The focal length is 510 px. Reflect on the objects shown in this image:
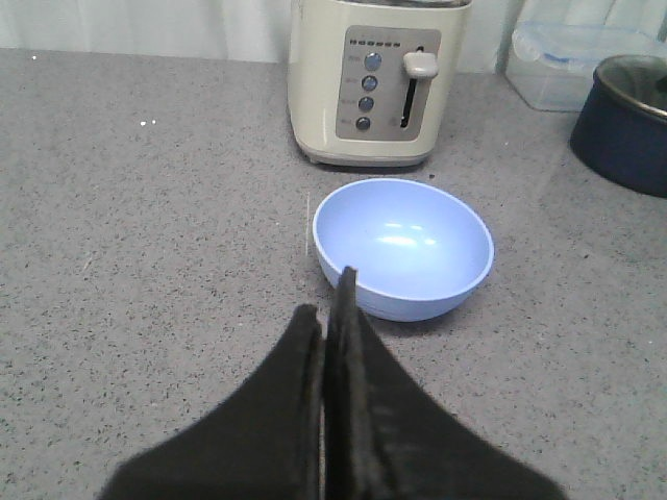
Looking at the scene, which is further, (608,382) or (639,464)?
(608,382)

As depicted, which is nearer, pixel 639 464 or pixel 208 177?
pixel 639 464

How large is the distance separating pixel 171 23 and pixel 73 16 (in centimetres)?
11.8

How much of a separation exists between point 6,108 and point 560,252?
1.922 feet

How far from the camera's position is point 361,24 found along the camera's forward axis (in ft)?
1.404

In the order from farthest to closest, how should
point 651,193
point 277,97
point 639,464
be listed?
point 277,97 > point 651,193 > point 639,464

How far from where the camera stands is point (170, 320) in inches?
14.60

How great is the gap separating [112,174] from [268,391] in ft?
1.534

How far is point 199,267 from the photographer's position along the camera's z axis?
412 mm

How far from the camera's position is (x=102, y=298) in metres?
0.381

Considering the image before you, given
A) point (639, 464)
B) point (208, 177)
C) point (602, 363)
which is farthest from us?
point (208, 177)

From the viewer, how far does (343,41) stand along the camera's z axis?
0.437 metres

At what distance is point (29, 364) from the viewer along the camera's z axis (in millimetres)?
336

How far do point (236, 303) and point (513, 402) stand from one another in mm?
207

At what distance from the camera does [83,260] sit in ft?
1.335

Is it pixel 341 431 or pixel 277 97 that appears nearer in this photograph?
pixel 341 431

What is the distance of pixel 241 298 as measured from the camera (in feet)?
1.288

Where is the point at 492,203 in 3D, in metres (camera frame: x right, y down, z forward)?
(0.158, -0.025, 0.514)

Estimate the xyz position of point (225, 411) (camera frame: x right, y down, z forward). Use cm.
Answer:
(-1.5, 2.5, 7.0)

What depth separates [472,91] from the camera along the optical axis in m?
0.705

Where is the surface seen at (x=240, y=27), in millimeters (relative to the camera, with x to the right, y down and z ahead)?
(-125, -268, 687)

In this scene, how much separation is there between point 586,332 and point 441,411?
1.227ft

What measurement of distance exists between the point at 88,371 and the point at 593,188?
1.655ft
